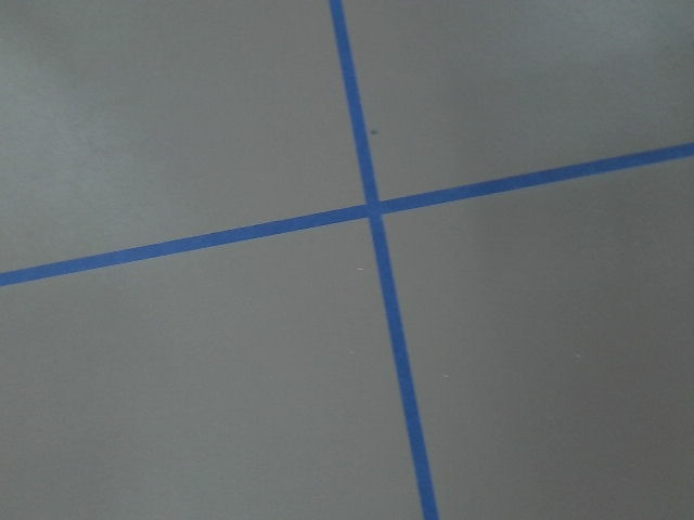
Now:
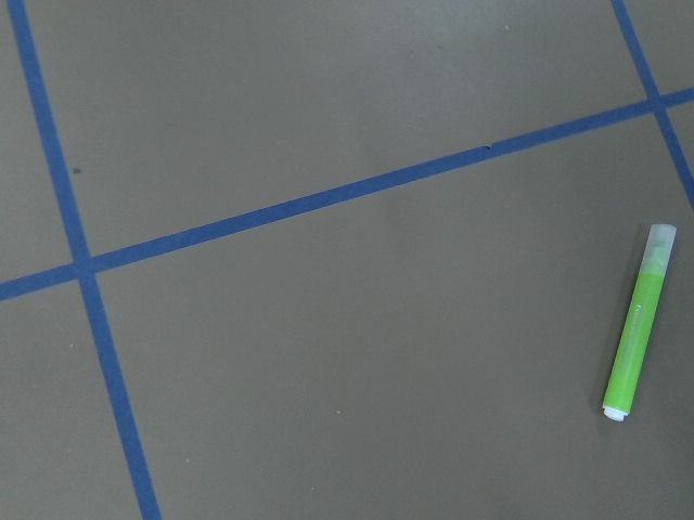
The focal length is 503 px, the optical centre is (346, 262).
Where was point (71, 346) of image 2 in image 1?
[359, 270]
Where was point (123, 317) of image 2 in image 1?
[401, 252]
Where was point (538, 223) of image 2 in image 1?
out of view
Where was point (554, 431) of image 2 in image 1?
out of view
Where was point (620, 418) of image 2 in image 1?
out of view
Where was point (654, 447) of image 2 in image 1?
out of view
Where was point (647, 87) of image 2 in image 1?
out of view
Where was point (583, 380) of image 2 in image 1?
out of view
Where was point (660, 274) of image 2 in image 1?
out of view
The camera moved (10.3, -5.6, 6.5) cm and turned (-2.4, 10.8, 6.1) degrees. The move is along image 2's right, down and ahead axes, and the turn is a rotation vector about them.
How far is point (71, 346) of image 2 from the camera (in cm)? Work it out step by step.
In image 1: (359, 270)
Lens distortion: small
Without the rotation = (359, 270) rotated by (2.4, -10.8, -6.1) degrees = (263, 253)
Disparity in x = 263 - 71 = 192 px
Pixels from centre = 263 - 346 = -83 px
Depth = (focal length * move right - pixels from centre * move ahead) / disparity = (503 * 10.3 - (-83) * 6.5) / 192 = (5180.9 - (-539.5)) / 192 = 5720.4 / 192 = 29.8 cm
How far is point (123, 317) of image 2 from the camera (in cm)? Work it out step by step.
In image 1: (401, 252)
Lens distortion: small
Without the rotation = (401, 252) rotated by (2.4, -10.8, -6.1) degrees = (304, 230)
Disparity in x = 304 - 123 = 181 px
Pixels from centre = 304 - 346 = -42 px
Depth = (focal length * move right - pixels from centre * move ahead) / disparity = (503 * 10.3 - (-42) * 6.5) / 181 = (5180.9 - (-273)) / 181 = 5453.9 / 181 = 30.1 cm
